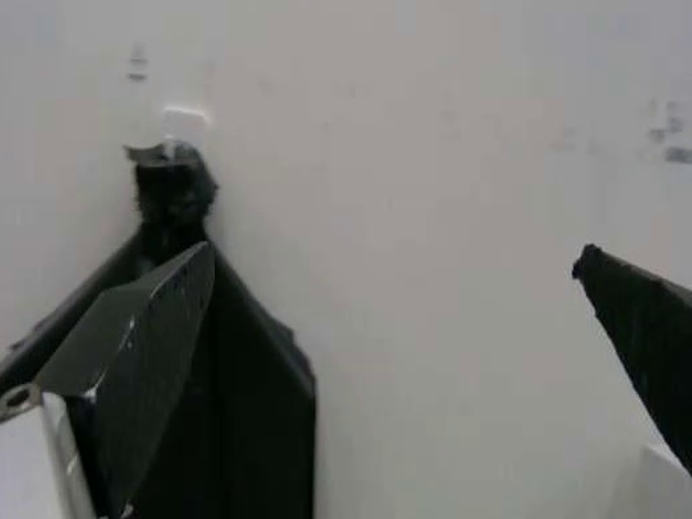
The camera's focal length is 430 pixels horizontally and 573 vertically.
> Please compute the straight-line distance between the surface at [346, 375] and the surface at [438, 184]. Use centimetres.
18.0
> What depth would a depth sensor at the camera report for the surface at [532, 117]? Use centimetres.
46.2
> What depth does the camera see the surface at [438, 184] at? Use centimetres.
45.7
